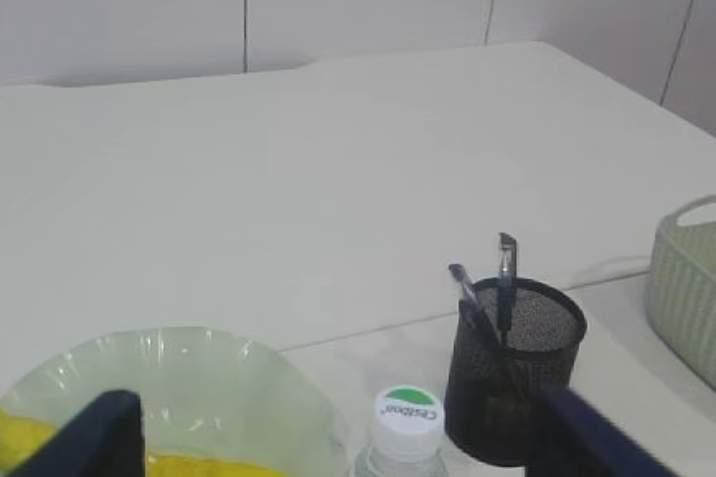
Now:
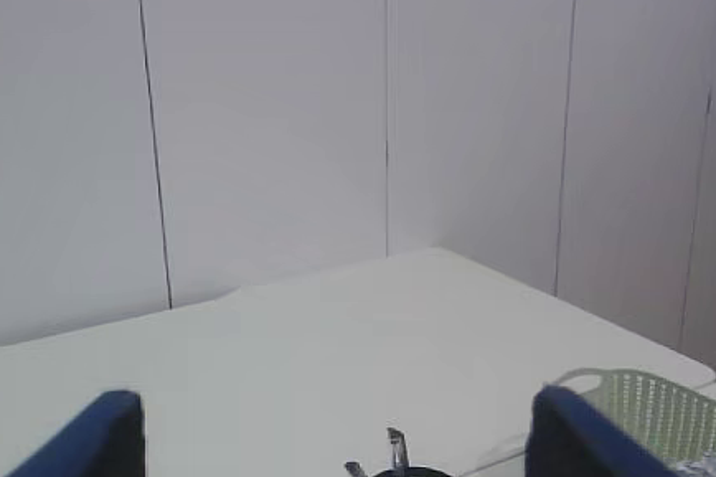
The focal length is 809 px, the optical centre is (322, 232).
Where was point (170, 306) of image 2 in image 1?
[247, 70]
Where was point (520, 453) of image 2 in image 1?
[625, 275]
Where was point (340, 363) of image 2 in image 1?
[427, 156]
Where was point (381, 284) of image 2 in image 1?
[478, 76]
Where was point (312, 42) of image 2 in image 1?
out of view
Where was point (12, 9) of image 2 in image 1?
out of view
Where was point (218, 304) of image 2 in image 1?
[297, 75]
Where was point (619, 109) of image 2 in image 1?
out of view
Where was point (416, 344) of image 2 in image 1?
[512, 145]
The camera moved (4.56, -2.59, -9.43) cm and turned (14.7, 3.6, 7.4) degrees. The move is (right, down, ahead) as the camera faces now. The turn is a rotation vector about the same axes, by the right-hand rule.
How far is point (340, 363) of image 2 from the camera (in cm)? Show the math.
In image 1: (427, 156)
Lens distortion: small
Without the rotation = (427, 156) rotated by (-14.7, -3.6, -7.4) degrees = (379, 355)
Parallax in x = 379 − 340 = 39 px
Pixels from centre = 379 − 322 = 57 px
Depth = (focal length × move right − pixels from centre × move ahead) ÷ parallax = (809 × 4.56 − 57 × (-9.43)) ÷ 39 = (3689.04 − (-537.51)) ÷ 39 = 4226.55 ÷ 39 = 108.4 cm
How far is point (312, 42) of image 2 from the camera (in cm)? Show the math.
In image 1: out of view, so can't triangulate
Estimated depth ≈ 127.7 cm
